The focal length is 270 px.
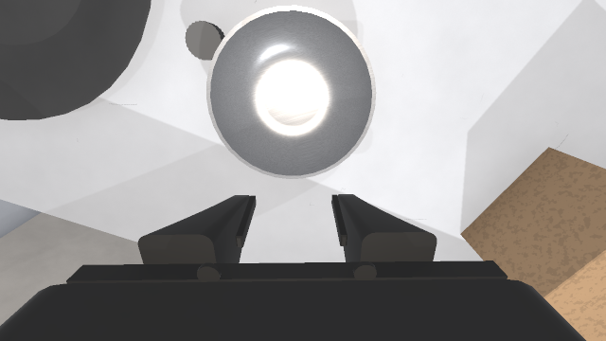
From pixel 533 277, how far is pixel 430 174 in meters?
0.113

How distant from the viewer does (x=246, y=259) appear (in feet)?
1.026

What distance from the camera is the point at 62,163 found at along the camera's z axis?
0.263m

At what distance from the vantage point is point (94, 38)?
0.692 ft

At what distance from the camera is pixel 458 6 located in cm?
21.5

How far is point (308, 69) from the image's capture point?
229 millimetres

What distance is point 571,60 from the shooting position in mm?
232

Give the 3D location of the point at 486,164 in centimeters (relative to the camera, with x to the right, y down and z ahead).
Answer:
(18.0, -0.6, 27.0)

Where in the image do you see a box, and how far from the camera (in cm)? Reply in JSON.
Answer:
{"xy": [552, 237], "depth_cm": 22.3}

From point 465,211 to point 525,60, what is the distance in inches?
5.90

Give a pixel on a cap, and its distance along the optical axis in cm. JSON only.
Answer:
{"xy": [204, 39], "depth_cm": 20.8}

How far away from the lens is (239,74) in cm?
22.2

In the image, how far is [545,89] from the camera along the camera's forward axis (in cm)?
24.2

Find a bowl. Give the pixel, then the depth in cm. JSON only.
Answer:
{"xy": [291, 92], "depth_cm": 23.6}

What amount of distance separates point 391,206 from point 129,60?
0.874ft

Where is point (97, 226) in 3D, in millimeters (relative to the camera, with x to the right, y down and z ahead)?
(-220, 60, 293)

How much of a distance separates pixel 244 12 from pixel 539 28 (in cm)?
23.7

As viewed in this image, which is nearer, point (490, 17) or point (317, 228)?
point (490, 17)

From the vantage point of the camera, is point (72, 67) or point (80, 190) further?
point (80, 190)
